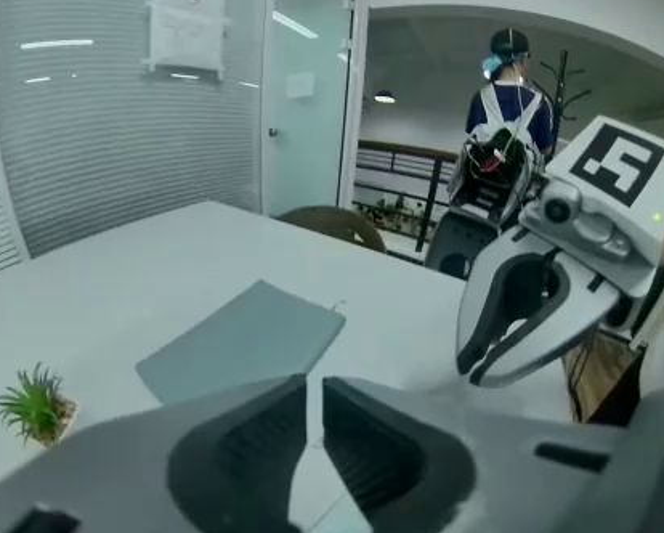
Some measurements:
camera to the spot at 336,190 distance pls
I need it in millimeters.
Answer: 2085
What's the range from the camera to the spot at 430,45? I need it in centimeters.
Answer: 234.3
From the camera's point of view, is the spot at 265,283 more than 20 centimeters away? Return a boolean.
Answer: True
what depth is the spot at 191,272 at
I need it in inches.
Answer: 15.3
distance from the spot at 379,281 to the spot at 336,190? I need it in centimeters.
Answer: 180.6
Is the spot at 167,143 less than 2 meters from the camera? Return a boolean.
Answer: True
